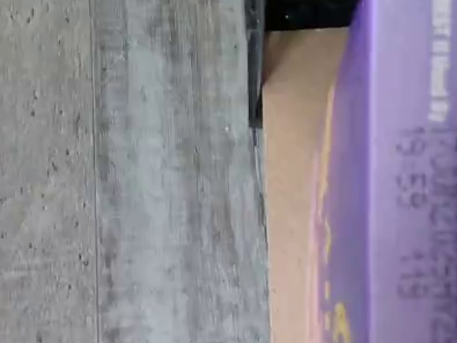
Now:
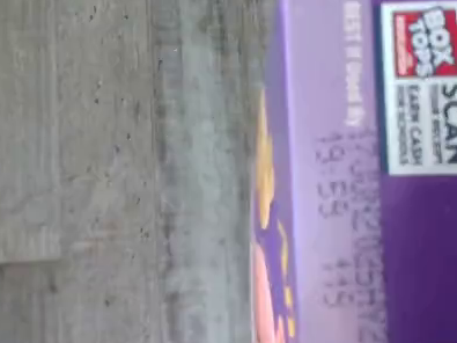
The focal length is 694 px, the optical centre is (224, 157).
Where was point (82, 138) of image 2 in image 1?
[16, 154]
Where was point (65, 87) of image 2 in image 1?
out of view
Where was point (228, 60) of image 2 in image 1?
[179, 67]
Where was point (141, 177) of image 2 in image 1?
[80, 198]
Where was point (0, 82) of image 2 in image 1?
out of view
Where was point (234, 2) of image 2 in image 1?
[186, 3]
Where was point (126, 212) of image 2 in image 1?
[63, 237]
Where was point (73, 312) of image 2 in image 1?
out of view
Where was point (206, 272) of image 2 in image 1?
[151, 306]
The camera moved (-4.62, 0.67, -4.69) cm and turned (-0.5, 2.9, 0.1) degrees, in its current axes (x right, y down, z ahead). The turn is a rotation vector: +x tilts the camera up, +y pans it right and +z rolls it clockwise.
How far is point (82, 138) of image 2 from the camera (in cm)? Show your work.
In image 1: (16, 154)
Lens distortion: small
With the camera's turn undone = (16, 154) rotated by (0.5, -2.9, -0.1) degrees = (-23, 148)
Disparity in x = -23 − 82 = -105 px
Pixels from centre = -23 − 224 = -247 px
Depth = (focal length × move right − pixels from centre × move ahead) ÷ disparity = (694 × (-4.62) − (-247) × (-4.69)) ÷ (-105) = (-3206.28 − 1158.43) ÷ (-105) = -4364.71 ÷ (-105) = 41.6 cm
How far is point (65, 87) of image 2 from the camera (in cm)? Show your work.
In image 1: out of view, so can't triangulate
Depth ≈ 42.1 cm
